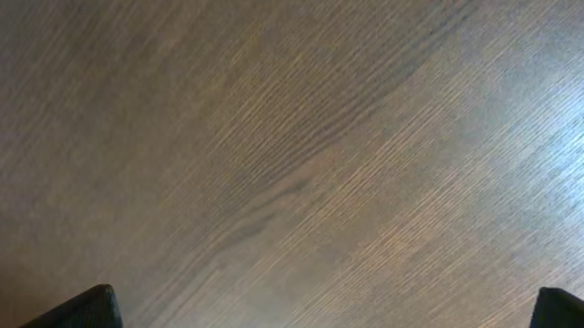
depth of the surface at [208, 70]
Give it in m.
The surface at [208, 70] sits about 0.304 metres away.
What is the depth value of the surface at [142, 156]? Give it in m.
Around 0.333 metres.
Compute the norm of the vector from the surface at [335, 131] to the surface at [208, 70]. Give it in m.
I get 0.099 metres.
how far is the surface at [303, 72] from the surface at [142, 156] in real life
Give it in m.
Estimated: 0.138 metres.
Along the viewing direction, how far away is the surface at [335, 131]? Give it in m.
Roughly 0.304 metres from the viewpoint.
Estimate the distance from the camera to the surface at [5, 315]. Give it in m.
About 0.400 metres.
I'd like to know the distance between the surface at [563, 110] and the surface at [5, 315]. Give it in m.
Roughly 0.481 metres in a straight line.
